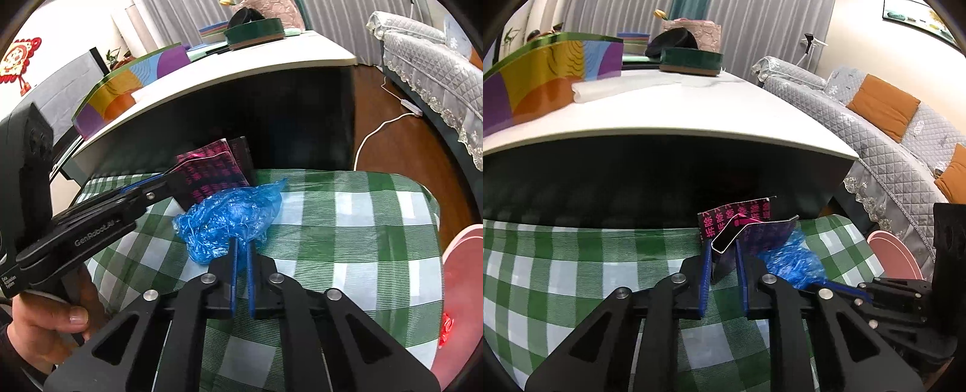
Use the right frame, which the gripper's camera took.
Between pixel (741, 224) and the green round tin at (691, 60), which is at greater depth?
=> The green round tin at (691, 60) is deeper.
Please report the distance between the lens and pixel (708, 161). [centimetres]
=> It's roughly 12.3 centimetres from the lens.
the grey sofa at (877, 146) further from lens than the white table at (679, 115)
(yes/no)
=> Yes.
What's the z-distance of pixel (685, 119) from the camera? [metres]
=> I'd say 0.114 metres.
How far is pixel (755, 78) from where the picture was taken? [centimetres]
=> I'd estimate 168.8 centimetres.
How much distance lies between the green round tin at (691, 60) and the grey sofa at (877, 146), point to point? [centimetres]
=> The distance is about 68.9 centimetres.
